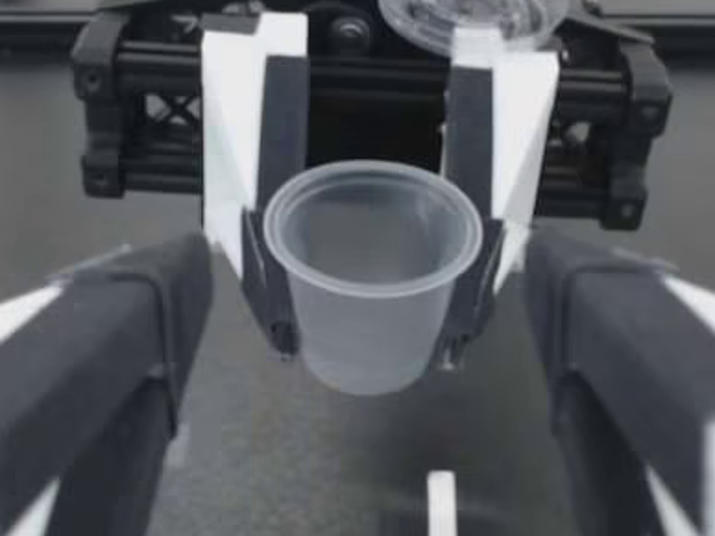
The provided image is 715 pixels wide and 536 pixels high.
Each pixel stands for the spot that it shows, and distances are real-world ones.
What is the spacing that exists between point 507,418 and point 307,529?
0.309 feet

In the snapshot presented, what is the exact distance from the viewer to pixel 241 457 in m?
0.445

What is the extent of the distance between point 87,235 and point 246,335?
0.113m

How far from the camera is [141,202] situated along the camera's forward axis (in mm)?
590

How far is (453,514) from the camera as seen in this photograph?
1.378 feet

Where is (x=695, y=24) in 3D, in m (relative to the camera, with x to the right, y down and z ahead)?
(0.199, -0.143, 0.695)

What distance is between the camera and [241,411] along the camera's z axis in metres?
0.465

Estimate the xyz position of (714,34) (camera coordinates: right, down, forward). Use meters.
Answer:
(0.210, -0.138, 0.698)

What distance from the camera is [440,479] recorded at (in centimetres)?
43.3

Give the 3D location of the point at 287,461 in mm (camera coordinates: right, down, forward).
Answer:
(-26, 73, 443)

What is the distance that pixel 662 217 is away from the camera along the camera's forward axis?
0.574 meters

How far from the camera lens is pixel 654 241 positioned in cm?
55.8

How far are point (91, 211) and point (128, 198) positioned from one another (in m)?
0.020

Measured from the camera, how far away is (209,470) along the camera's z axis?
43.9 cm

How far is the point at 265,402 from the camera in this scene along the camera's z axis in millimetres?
469

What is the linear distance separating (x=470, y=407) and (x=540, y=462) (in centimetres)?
3.8
